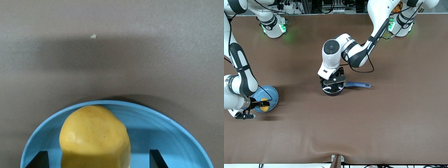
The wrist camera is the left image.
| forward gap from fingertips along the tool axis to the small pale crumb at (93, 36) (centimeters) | 0.8 |
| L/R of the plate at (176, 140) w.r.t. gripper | right |
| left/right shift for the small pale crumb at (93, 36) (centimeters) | 0.5 to the left |
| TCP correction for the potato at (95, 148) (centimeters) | 0.1 to the left; 2.2 up |
